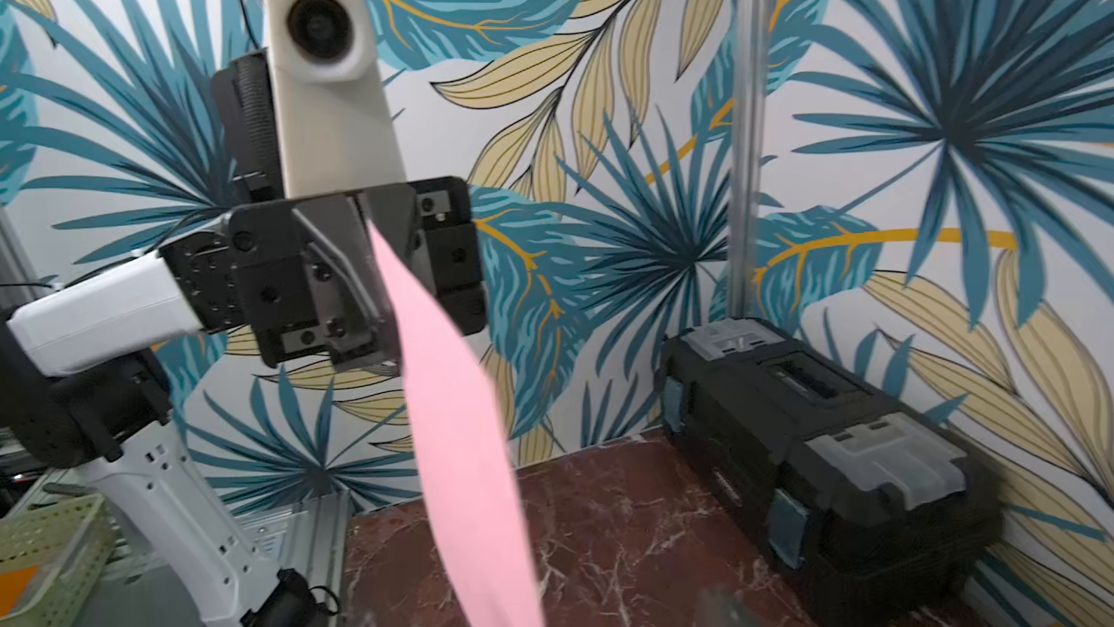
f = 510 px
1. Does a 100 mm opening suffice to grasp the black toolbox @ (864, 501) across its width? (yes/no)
No
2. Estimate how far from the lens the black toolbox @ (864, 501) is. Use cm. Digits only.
49.4
